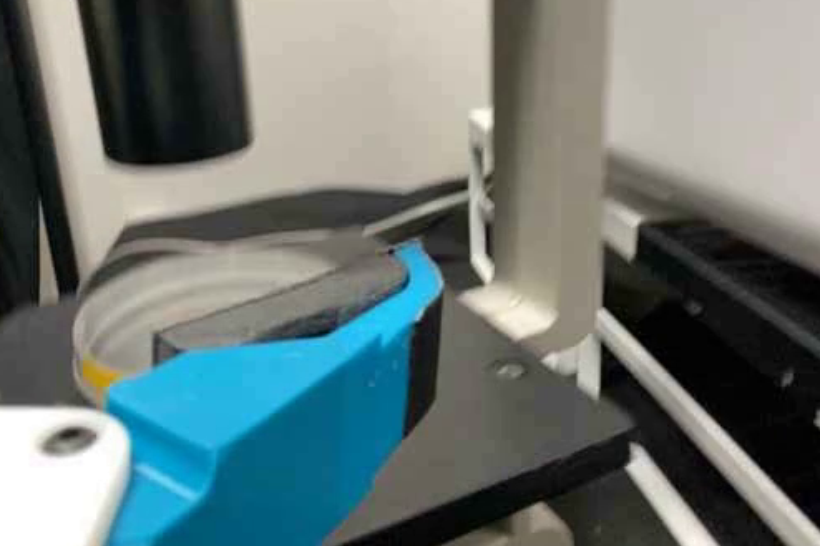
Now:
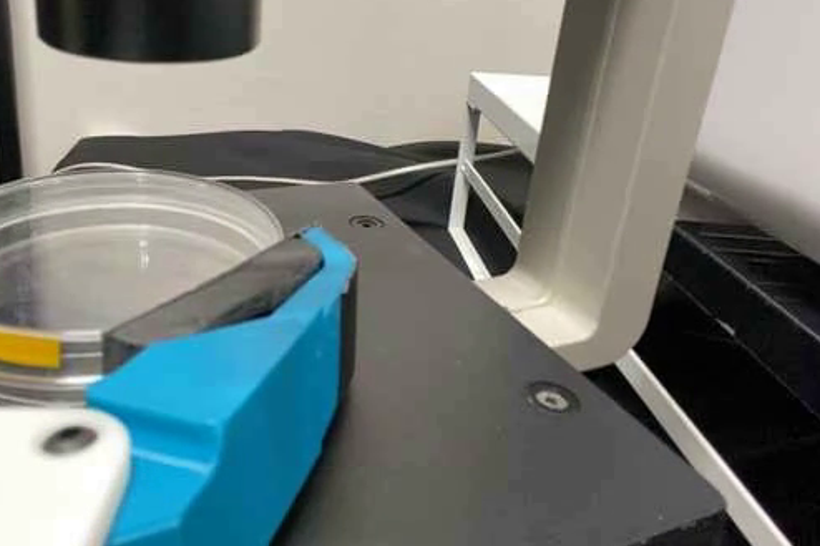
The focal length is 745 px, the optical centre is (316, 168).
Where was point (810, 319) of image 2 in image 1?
[754, 290]
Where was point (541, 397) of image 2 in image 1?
[501, 371]
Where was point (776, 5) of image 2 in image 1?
[683, 33]
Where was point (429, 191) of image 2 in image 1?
[452, 227]
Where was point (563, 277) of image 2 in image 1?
[526, 279]
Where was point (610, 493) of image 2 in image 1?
[544, 427]
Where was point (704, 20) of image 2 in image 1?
[586, 68]
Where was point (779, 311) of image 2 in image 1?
[727, 287]
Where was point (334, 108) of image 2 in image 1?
[354, 164]
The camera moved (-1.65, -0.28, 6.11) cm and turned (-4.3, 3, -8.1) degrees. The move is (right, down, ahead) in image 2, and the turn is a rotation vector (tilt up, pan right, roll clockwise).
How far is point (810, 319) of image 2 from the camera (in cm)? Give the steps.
Same point in image 1: (754, 290)
Lens distortion: small
With the camera's turn undone = (754, 290) rotated by (4.3, -3, 8.1) degrees = (682, 286)
Disparity in x = 682 - 810 = -128 px
Pixels from centre = 682 - 316 = 366 px
Depth = (focal length * move right - pixels from centre * move ahead) / disparity = (745 * (-1.65) - 366 * 6.11) / (-128) = (-1229.25 - 2236.26) / (-128) = -3465.51 / (-128) = 27.1 cm
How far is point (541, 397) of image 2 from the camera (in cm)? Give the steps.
Same point in image 1: (501, 371)
Lens distortion: small
With the camera's turn undone = (501, 371) rotated by (4.3, -3, 8.1) degrees = (432, 331)
Disparity in x = 432 - 541 = -109 px
Pixels from centre = 432 - 316 = 116 px
Depth = (focal length * move right - pixels from centre * move ahead) / disparity = (745 * (-1.65) - 116 * 6.11) / (-109) = (-1229.25 - 708.76) / (-109) = -1938.01 / (-109) = 17.8 cm
